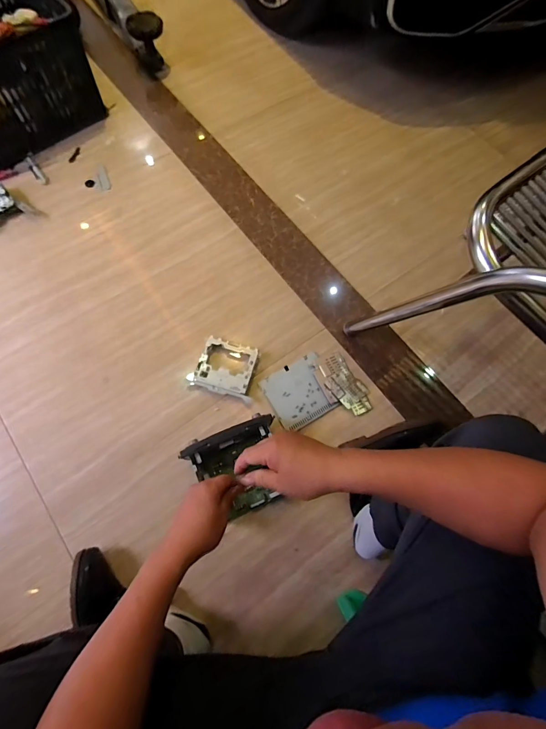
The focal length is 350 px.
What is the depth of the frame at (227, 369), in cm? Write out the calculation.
Endpoints: (186, 376), (248, 394)
Actual size ~ 16.8 cm
Size in the image = sqrt((248 - 186)**2 + (394 - 376)**2) = 65 px
Distance from the camera = focal length * actual size / size in the image = 350 * 16.8 / 65 = 90.5 cm
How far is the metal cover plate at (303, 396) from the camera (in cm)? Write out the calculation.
Endpoints: (261, 389), (319, 359)
Actual size ~ 16.8 cm
Size in the image = sqrt((319 - 261)**2 + (389 - 359)**2) = 65 px
Distance from the camera = focal length * actual size / size in the image = 350 * 16.8 / 65 = 90.5 cm
